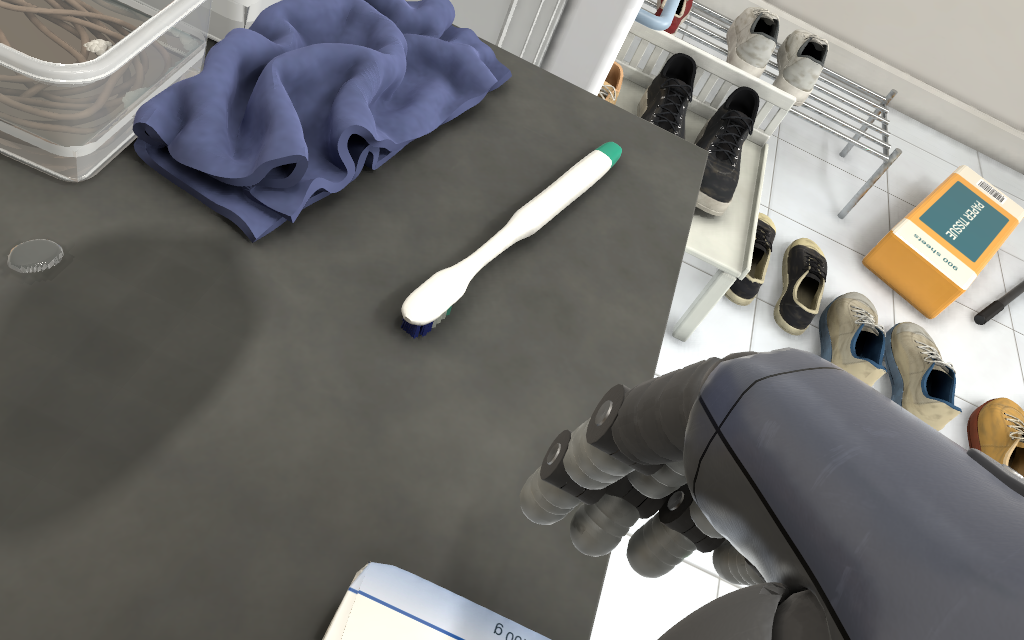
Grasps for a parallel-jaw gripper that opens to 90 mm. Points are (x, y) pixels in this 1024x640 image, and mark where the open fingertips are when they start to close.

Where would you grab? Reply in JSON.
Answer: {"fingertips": [[496, 207], [555, 250]]}

